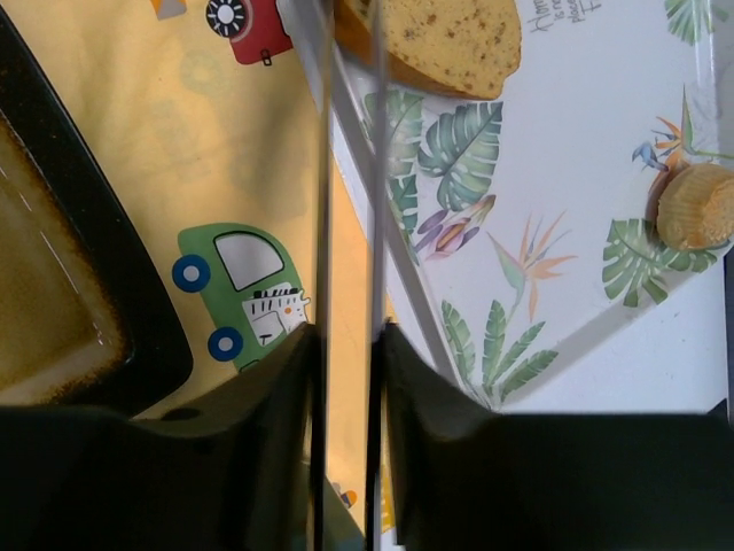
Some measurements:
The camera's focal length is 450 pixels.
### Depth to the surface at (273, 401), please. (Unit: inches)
3.5

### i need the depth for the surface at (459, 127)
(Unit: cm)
26.1

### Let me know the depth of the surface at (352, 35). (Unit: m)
0.204

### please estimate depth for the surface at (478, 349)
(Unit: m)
0.310

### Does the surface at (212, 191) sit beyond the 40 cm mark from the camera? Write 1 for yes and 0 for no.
0

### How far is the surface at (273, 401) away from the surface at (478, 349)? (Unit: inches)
9.5

